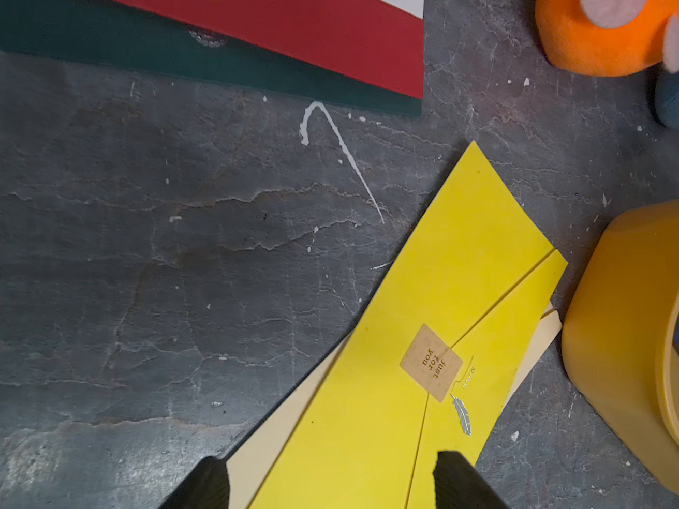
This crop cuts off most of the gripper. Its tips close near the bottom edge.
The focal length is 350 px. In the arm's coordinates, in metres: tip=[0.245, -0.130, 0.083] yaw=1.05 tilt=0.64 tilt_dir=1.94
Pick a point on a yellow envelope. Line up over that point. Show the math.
Yellow envelope: at (344, 503)
Where the gripper would land: (264, 401)
Gap right in the picture ≈ 0.041 m
Gap up in the picture ≈ -0.054 m
Picture right, in the arm's axes = (cos(yaw), sin(yaw)) = (cos(1.05), sin(1.05)) = (0.498, 0.867)
Picture up, in the arm's axes = (-sin(yaw), cos(yaw)) = (-0.867, 0.498)
Move = gap right × picture right + gap up × picture up = 0.041 × (0.498, 0.867) + (-0.054) × (-0.867, 0.498) = (0.067, 0.009) m
Target = tip + move = (0.245, -0.130) + (0.067, 0.009) = (0.312, -0.121) m
Distance to move = √(0.067² + 0.009²) = 0.068 m
Lined up before moving (within 0.02 m)? 0.068 ≥ 0.02, so no
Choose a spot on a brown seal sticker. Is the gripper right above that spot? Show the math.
Brown seal sticker: at (430, 360)
Where the gripper would land: (264, 401)
Gap right in the picture ≈ 0.095 m
Gap up in the picture ≈ 0.009 m
Picture right, in the arm's axes = (cos(yaw), sin(yaw)) = (cos(1.05), sin(1.05)) = (0.498, 0.867)
Picture up, in the arm's axes = (-sin(yaw), cos(yaw)) = (-0.867, 0.498)
Move = gap right × picture right + gap up × picture up = 0.095 × (0.498, 0.867) + 0.009 × (-0.867, 0.498) = (0.040, 0.087) m
Target = tip + move = (0.245, -0.130) + (0.040, 0.087) = (0.285, -0.043) m
Distance to move = √(0.040² + 0.087²) = 0.096 m
Lined up (within 0.02 m)? 0.096 ≥ 0.02, so no
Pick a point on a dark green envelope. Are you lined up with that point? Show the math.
Dark green envelope: at (44, 19)
Where the gripper would land: (264, 401)
Gap right in the picture ≈ -0.081 m
Gap up in the picture ≈ 0.141 m
Picture right, in the arm's axes = (cos(yaw), sin(yaw)) = (cos(1.05), sin(1.05)) = (0.498, 0.867)
Picture up, in the arm's axes = (-sin(yaw), cos(yaw)) = (-0.867, 0.498)
Move = gap right × picture right + gap up × picture up = -0.081 × (0.498, 0.867) + 0.141 × (-0.867, 0.498) = (-0.163, 0.000) m
Target = tip + move = (0.245, -0.130) + (-0.163, 0.000) = (0.082, -0.130) m
Distance to move = √((-0.163)² + 0.000²) = 0.163 m
Lined up (within 0.02 m)? 0.163 ≥ 0.02, so no
